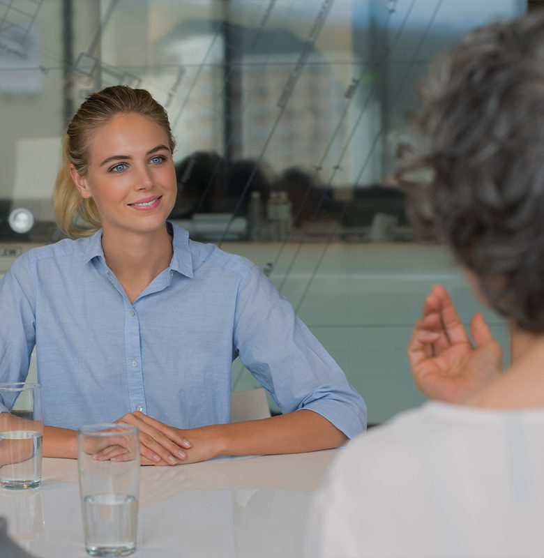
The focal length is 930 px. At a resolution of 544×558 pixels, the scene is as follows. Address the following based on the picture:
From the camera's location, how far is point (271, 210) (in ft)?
12.7

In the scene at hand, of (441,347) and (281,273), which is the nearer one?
(441,347)

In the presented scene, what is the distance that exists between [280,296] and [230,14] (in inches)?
78.5

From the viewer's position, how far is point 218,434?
175cm

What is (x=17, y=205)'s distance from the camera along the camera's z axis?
152 inches

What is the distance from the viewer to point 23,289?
7.18 ft

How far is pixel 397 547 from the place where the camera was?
0.77m

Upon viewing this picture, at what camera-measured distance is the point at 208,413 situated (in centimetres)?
219

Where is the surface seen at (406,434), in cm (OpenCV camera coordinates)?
(11, 12, 73)

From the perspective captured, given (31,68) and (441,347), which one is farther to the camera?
(31,68)

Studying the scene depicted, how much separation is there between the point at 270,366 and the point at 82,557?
0.94 m

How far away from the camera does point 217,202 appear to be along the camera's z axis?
3877 millimetres

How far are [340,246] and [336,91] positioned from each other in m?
0.64

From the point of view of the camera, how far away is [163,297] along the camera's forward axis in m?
2.18

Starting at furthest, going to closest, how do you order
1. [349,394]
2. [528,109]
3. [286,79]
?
[286,79], [349,394], [528,109]

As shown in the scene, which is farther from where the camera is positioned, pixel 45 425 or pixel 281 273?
pixel 281 273

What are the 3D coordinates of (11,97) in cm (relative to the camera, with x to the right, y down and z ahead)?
(-108, -75, 386)

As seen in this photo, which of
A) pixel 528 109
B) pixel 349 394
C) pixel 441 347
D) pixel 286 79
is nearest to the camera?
pixel 528 109

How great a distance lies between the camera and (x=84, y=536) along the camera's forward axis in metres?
1.21

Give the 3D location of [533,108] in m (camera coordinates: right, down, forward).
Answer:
(0.19, -0.13, 0.69)

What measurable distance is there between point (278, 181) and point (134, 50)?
80 centimetres

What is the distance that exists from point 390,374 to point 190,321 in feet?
6.25

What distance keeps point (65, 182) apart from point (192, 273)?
0.47 meters
